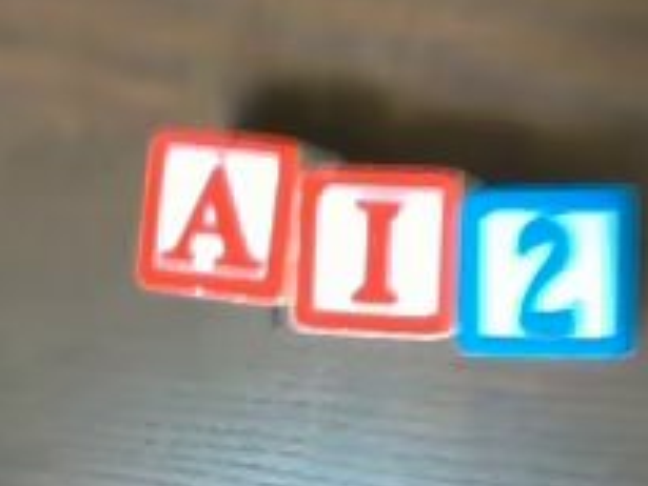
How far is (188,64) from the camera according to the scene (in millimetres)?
233

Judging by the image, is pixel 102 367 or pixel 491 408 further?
pixel 102 367

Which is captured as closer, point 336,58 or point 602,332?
point 602,332

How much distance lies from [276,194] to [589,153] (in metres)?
0.065

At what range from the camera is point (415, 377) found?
8.45 inches

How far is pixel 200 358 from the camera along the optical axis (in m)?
0.229

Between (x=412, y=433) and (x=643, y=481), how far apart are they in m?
0.048

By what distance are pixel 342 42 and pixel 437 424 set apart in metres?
0.084

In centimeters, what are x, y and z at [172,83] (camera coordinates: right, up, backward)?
(-3.3, 3.5, -23.4)

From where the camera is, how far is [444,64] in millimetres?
216

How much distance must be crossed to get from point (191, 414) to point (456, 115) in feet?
0.286

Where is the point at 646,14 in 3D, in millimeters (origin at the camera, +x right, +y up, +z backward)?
(66, 47, -204)

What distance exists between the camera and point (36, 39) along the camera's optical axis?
244 mm

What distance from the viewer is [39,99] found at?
24.3cm

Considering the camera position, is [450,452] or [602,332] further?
[450,452]

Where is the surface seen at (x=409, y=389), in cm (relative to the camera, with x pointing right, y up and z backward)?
(1.9, -3.1, -21.5)

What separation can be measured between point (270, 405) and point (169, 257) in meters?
0.044

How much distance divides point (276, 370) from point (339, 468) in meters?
0.025

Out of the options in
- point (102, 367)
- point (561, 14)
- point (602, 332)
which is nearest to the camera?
point (602, 332)

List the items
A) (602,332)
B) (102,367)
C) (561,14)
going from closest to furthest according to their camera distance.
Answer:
(602,332), (561,14), (102,367)

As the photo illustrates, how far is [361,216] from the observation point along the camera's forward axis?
189 mm

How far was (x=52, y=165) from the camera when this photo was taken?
241 millimetres

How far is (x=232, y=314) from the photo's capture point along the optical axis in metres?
0.227
